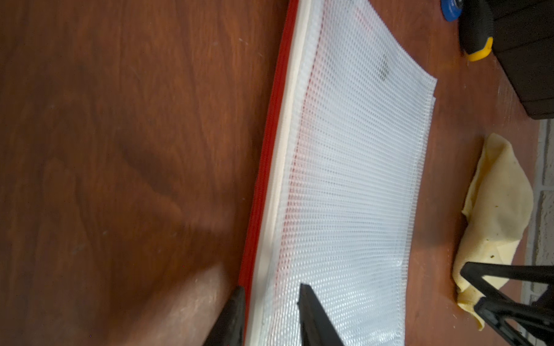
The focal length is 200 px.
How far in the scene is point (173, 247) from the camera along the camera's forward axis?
9.8cm

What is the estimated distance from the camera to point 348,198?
0.147 meters

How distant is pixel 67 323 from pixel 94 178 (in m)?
0.055

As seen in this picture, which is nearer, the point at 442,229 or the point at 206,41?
the point at 206,41

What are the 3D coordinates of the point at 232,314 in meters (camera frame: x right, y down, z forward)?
(-0.016, 0.048, 0.074)

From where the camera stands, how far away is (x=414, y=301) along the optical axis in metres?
0.221

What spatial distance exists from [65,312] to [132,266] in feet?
0.083

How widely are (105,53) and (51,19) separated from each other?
1.7cm

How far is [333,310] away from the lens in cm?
14.6

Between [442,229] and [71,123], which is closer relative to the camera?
[71,123]

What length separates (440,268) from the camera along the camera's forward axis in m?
0.250

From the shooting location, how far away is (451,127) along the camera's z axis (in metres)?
0.246

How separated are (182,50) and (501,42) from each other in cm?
42.0

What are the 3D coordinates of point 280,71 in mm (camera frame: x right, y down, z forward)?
(2, -52, 112)

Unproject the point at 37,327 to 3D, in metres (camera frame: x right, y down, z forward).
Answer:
(-0.090, 0.055, 0.077)

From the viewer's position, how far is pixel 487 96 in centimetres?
30.3

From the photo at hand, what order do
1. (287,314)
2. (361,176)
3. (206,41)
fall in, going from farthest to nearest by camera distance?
(361,176)
(287,314)
(206,41)

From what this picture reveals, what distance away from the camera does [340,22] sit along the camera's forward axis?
5.07 inches

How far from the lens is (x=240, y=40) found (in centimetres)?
10.9

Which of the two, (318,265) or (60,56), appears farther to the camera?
(318,265)

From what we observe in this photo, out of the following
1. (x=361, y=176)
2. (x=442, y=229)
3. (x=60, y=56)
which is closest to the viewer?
(x=60, y=56)

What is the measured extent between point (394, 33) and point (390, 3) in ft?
0.073

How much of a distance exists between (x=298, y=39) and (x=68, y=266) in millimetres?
141
